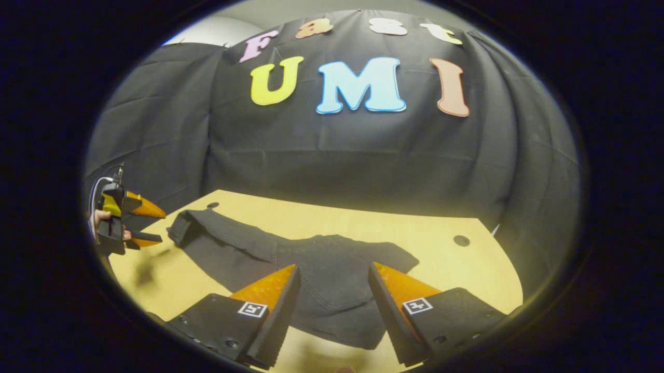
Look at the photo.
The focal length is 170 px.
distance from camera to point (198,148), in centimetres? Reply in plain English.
Point (198,148) lies at roughly 83.8 centimetres from the camera.
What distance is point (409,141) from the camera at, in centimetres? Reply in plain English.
The camera sees point (409,141) at a depth of 51.4 centimetres.
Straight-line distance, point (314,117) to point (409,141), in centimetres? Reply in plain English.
The 3D distance between point (314,117) and point (409,141) comes to 38.0 centimetres.
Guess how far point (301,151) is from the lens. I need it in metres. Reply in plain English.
Point (301,151) is at a depth of 0.662 metres.
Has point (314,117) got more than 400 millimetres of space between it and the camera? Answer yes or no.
yes
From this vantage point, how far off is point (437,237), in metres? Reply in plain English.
The distance from the camera to point (437,237) is 0.355 metres.
